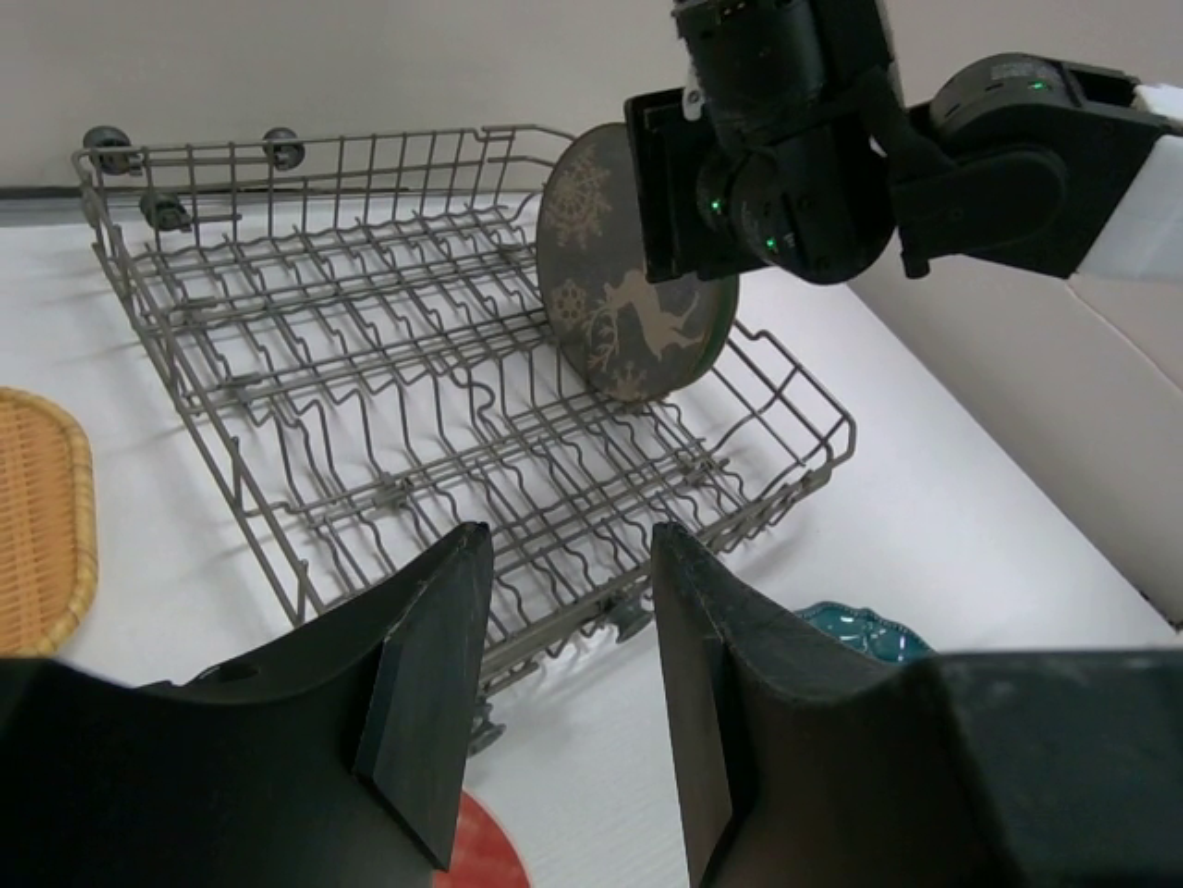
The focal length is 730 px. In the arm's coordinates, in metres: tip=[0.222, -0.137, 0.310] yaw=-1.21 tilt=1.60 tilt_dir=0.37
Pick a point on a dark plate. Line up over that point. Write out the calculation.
Dark plate: pixel (638, 337)
Spot straight below the gripper: (401, 858)
Gap right in the picture ≈ 0.115 m
Gap up in the picture ≈ 0.364 m
Picture right, in the arm's axes = (cos(yaw), sin(yaw)) = (cos(-1.21), sin(-1.21)) = (0.353, -0.936)
Picture up, in the arm's axes = (-sin(yaw), cos(yaw)) = (0.936, 0.353)
Move = gap right · picture right + gap up · picture up = 0.115 · (0.353, -0.936) + 0.364 · (0.936, 0.353) = (0.381, 0.021) m
Goal = tip + move = (0.222, -0.137) + (0.381, 0.021) = (0.603, -0.116) m
Distance to move = √(0.381² + 0.021²) = 0.382 m
Lined up already (within 0.02 m)? 0.382 ≥ 0.02, so no
